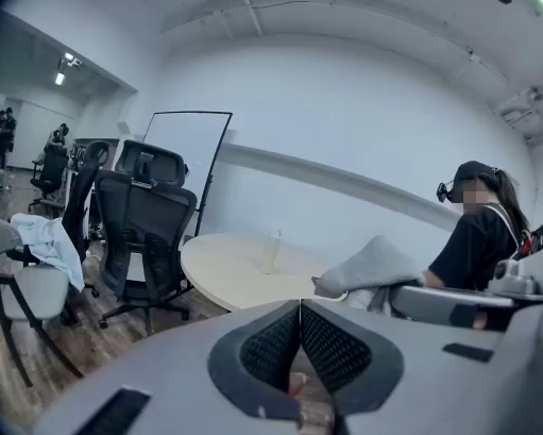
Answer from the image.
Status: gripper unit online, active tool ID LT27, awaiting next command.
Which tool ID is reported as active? The active tool ID is LT27.
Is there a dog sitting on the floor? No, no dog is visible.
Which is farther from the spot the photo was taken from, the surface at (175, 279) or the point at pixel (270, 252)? surface at (175, 279)
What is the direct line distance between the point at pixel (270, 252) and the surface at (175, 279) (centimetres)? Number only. 69.8
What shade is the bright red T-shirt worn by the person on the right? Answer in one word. Black
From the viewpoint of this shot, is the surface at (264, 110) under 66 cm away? no
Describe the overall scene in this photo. A wide, curved view shows a white-walled room with a wood-look floor, office chairs and a round pale table. On the right, a person in a dark cap and dark top has a device on their head, and a grey cloth is nearby. Dark, textured gripper jaws fill the bottom centre of the view.
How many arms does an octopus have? Eight arms
